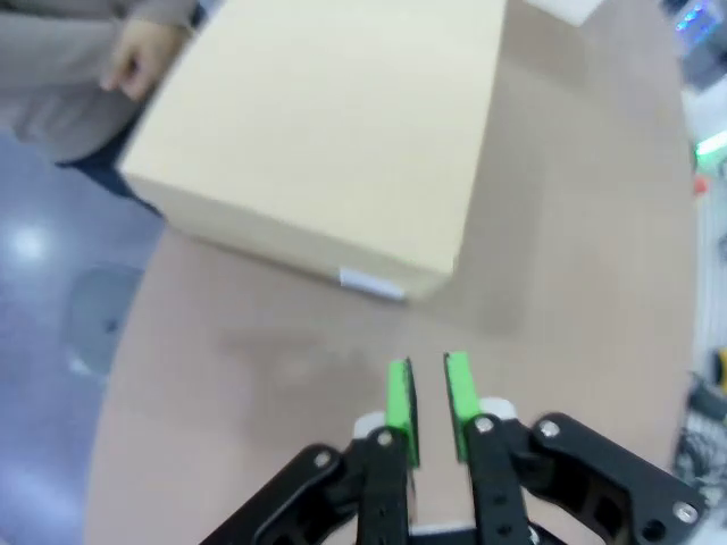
1. In this picture, how far from the camera is the box at 324,136 (mm)? A rough figure will do.
243 millimetres
2. In this picture, how far from the camera is the point at 361,452 (mm)? A rough figure will do.
102 millimetres
3. In this picture, how far from the camera is the point at 265,263 (mm)? A rough figure will do.
350 millimetres
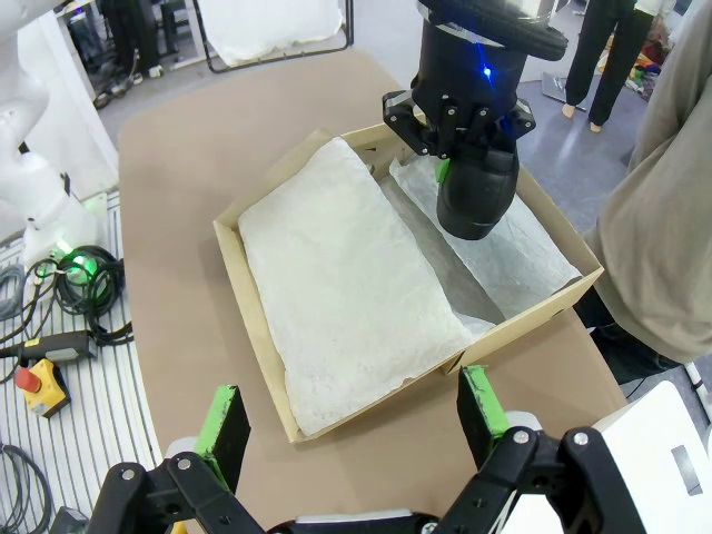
4. In this picture, how far from the camera is the box at 250,323 (mm)? A rough figure will do.
482 millimetres
5. In this picture, how far from the camera is the point at 653,465 (mm)? A rough figure will do.
327 millimetres
6. In this picture, how far from the camera is the point at 617,312 (mm)? A rough figure will do.
616 millimetres
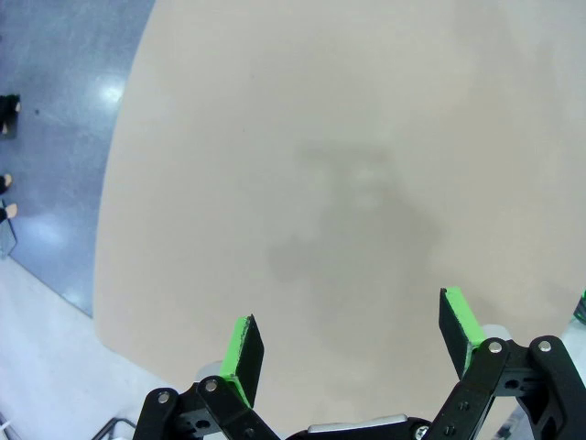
7. In this picture, how far from the camera is the floor at 55,137 (mm)? A rough figure will do.
1447 millimetres
8. In this picture, how far from the camera is the point at 555,139 (mm)? A rough figure will do.
264 millimetres
9. In this picture, how far from the camera is the point at 209,91 (mm)? A rough figure will do.
326 millimetres
